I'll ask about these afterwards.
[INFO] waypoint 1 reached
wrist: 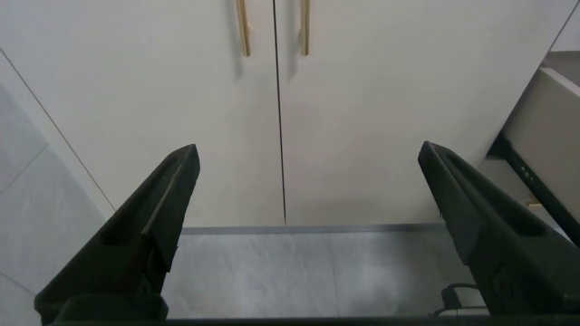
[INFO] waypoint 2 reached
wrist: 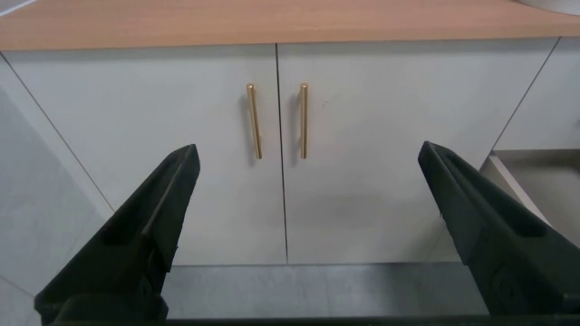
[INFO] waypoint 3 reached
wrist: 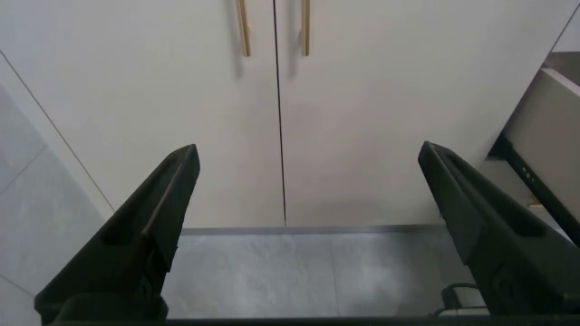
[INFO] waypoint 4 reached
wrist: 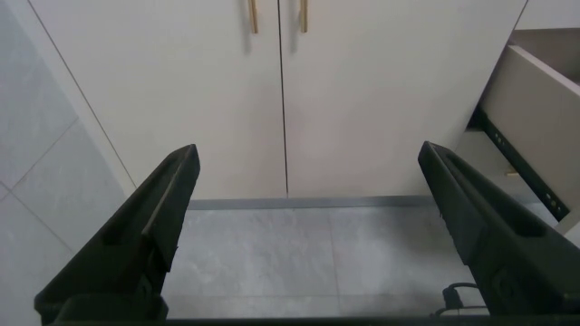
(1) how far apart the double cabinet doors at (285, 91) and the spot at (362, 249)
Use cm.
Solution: approximately 53.1 centimetres
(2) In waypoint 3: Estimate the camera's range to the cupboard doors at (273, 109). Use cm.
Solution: approximately 52.2 centimetres
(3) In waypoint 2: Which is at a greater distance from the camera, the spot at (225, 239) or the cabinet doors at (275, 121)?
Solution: the spot at (225, 239)
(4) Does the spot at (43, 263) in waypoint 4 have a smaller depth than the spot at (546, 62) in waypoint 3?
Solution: no
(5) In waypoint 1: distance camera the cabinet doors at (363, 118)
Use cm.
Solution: approximately 54.4 centimetres
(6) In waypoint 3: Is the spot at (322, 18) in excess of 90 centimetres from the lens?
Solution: no
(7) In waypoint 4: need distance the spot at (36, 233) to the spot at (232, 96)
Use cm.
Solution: approximately 44.5 centimetres
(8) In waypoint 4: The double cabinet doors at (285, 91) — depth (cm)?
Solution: approximately 61.3 centimetres
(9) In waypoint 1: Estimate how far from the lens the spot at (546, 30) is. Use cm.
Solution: approximately 43.5 centimetres
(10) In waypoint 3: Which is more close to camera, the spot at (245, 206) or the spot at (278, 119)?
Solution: the spot at (278, 119)
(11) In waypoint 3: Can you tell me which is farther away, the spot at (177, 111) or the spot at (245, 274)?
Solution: the spot at (245, 274)
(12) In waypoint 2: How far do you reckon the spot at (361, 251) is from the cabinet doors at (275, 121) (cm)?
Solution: approximately 52.4 centimetres
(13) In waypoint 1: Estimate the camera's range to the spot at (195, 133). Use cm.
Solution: approximately 55.9 centimetres
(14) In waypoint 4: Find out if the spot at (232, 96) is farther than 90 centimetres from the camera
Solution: no
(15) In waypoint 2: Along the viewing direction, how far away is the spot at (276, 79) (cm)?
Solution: approximately 46.3 centimetres
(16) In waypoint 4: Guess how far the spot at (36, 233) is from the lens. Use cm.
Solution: approximately 54.4 centimetres
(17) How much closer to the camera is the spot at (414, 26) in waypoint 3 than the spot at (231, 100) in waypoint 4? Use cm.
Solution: 20.1 centimetres
